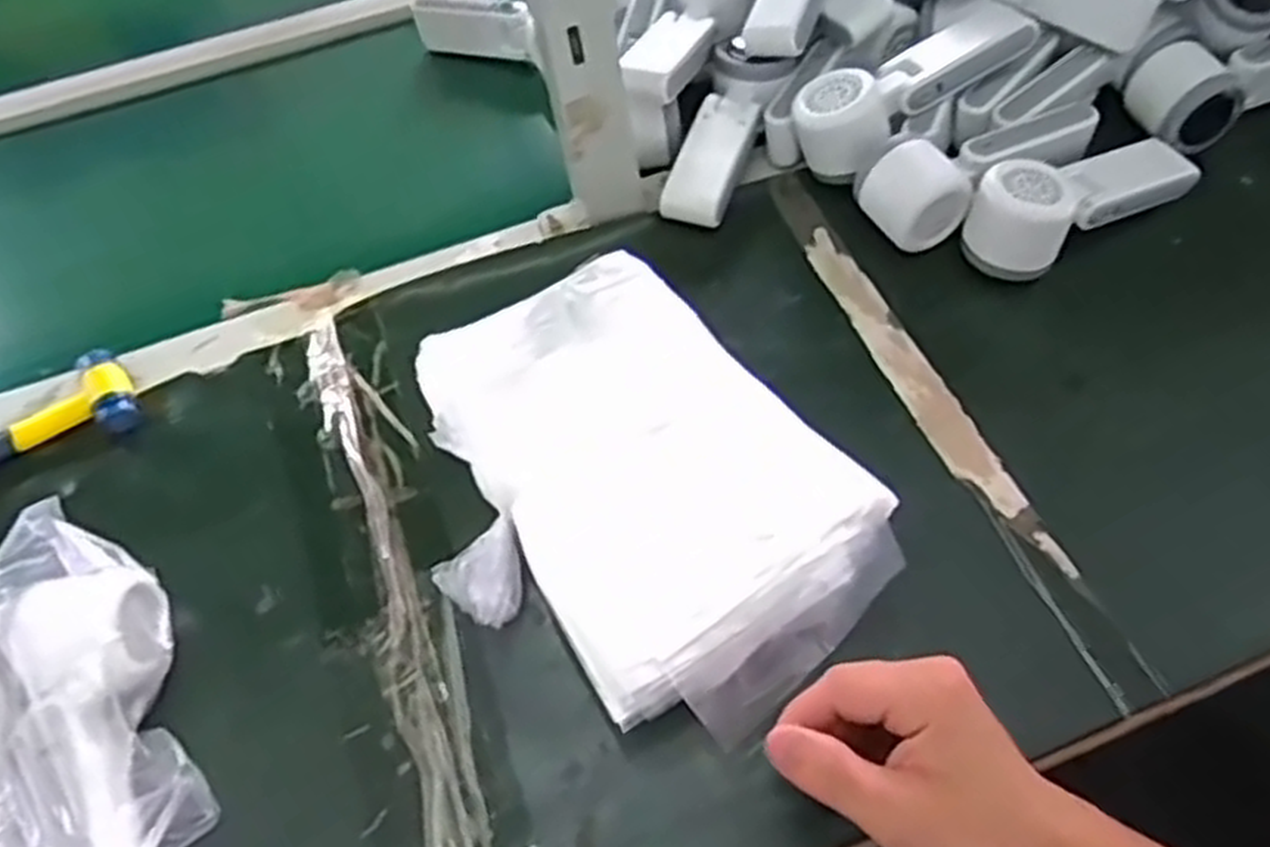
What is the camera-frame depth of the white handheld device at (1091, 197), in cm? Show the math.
Opposite edges: (966, 259), (1169, 145)
Real span across the line of sight: about 14.7 cm
Span in the image = sqrt((1169 - 966)^2 + (259 - 145)^2) = 233 px
Focal length: about 970 px
Depth = focal length * real span / span in the image = 970 * 14.7 / 233 = 61.2 cm
